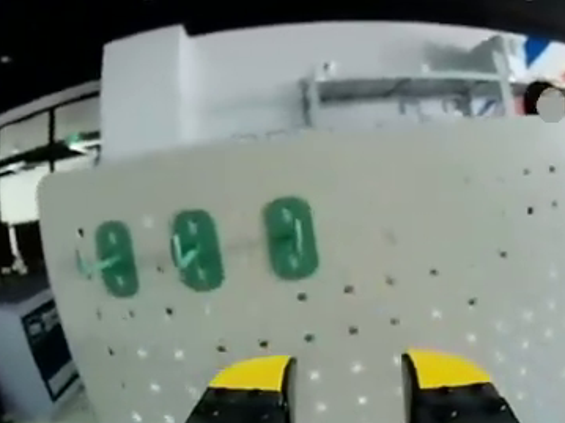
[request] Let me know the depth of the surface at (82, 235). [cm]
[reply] About 17.8 centimetres.
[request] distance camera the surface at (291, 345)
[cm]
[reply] About 18.1 centimetres.
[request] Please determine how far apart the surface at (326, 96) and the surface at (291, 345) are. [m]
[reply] About 2.396 metres.
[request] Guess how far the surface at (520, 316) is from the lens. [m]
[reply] About 0.179 metres.
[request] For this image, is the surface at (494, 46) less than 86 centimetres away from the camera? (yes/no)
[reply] No.
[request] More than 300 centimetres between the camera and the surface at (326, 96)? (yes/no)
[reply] No.
